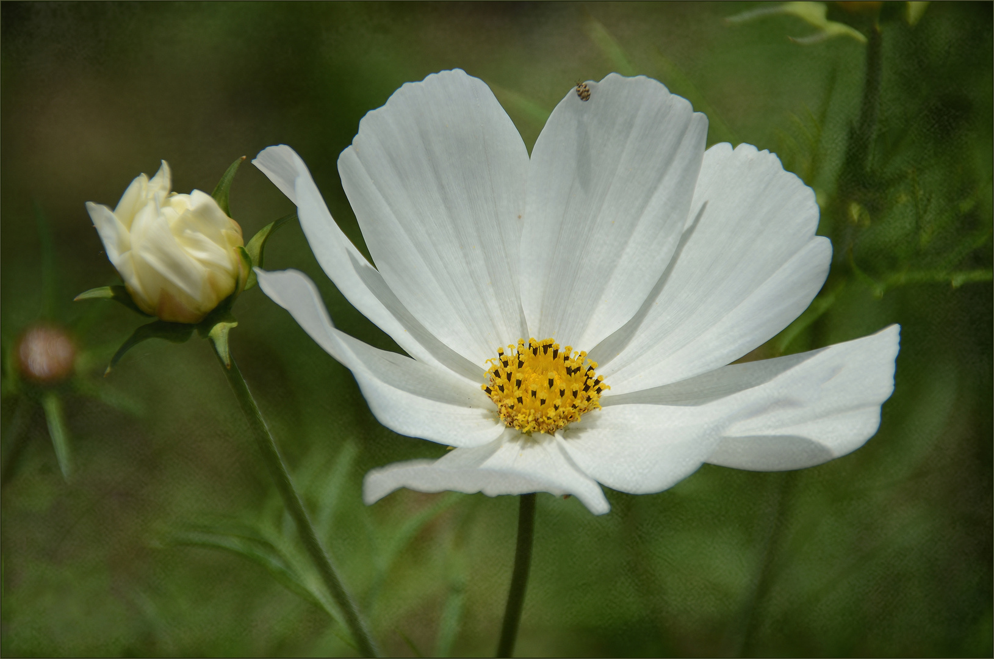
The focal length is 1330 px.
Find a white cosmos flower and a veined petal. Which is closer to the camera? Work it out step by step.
White cosmos flower: pixel (578, 284), depth ≈ 16.3 cm
Veined petal: pixel (744, 415), depth ≈ 13.4 cm
Depths: 13.4 < 16.3
Closer to the camera: veined petal
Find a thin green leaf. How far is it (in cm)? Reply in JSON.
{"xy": [251, 553], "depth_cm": 16.6}
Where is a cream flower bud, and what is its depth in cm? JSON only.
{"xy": [172, 248], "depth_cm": 13.7}
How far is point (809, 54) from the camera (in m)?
0.228
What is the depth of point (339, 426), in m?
0.237
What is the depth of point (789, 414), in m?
0.139
